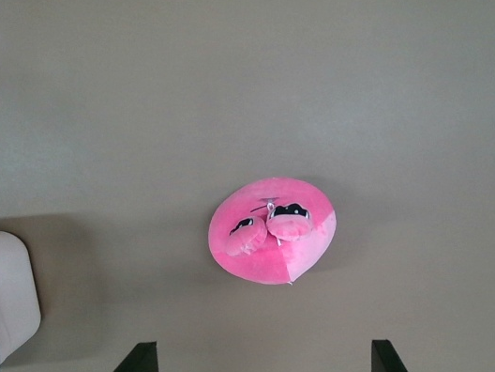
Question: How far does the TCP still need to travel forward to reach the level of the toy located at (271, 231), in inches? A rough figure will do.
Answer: roughly 11 inches

